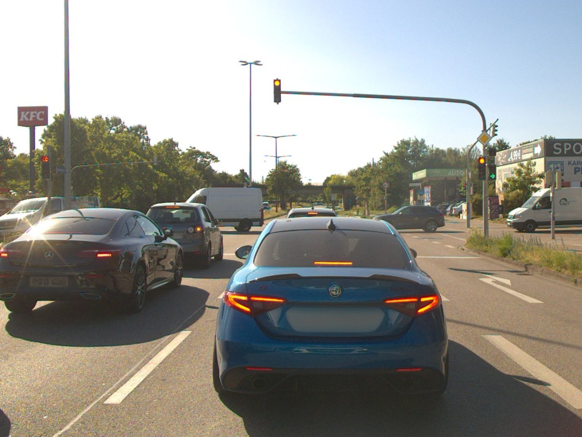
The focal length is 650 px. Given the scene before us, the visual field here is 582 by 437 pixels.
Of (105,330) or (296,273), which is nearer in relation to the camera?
(296,273)

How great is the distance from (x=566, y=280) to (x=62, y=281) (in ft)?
34.8

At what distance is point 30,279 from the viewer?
8.38m

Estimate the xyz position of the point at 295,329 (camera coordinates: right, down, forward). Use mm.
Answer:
(36, 738, 4592)

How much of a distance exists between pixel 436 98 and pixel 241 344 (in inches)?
836

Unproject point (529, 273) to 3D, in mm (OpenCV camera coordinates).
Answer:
(5959, 1299, 16016)

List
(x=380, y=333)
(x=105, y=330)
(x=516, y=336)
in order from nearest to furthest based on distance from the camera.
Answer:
(x=380, y=333) < (x=516, y=336) < (x=105, y=330)

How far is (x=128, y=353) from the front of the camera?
6.93 m

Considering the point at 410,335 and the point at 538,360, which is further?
the point at 538,360

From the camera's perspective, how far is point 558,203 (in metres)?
37.8

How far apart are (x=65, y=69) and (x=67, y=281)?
19.2m

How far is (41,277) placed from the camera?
28.6 feet

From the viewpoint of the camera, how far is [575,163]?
54.2 metres

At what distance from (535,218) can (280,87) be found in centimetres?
2092

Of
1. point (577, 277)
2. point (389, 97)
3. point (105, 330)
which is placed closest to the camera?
point (105, 330)

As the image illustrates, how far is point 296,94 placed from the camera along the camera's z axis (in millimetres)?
24634

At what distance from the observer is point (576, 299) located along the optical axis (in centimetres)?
1120

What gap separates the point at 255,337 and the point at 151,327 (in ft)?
13.4

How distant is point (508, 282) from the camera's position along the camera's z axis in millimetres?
13704

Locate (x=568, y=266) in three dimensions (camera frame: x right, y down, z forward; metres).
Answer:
(6.48, 1.08, 14.92)

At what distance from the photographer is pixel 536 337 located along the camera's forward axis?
25.4ft

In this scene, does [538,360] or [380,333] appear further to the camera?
[538,360]

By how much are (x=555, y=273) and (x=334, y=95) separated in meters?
12.0
